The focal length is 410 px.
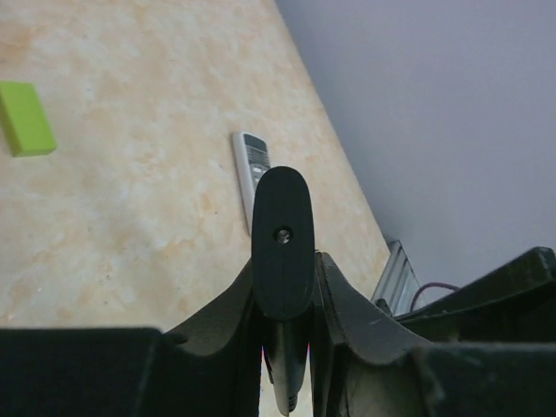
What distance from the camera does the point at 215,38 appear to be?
0.540 metres

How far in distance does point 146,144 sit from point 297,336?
326 millimetres

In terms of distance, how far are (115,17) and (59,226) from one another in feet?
0.751

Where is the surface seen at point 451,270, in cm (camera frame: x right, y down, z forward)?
(36.9, 13.3, 84.8)

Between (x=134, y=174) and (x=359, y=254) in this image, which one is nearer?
(x=134, y=174)

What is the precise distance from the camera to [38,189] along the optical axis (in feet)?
0.949

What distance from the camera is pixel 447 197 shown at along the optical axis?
2.618 ft

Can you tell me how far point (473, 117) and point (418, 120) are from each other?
0.098 m

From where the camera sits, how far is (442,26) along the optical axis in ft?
2.295

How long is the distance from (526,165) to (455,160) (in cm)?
12.3

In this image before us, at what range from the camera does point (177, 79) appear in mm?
448

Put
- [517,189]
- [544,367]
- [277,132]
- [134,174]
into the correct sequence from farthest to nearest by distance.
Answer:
[517,189], [277,132], [134,174], [544,367]

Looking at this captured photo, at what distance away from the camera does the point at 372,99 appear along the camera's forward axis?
0.795 meters

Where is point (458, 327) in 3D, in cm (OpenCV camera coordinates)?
(11.1, 7.3, 24.4)

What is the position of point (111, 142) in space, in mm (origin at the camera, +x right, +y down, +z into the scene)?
(-143, -57, 352)

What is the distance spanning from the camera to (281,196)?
0.318ft

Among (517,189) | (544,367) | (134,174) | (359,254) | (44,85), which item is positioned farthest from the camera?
(517,189)

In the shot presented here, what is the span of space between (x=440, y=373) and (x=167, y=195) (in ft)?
1.207

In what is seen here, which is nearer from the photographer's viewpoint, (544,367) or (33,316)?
(544,367)

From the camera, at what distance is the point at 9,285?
0.256 metres

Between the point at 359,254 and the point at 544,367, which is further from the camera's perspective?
the point at 359,254

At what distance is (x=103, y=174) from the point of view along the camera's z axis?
13.23 inches

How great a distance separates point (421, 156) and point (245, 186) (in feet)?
1.509
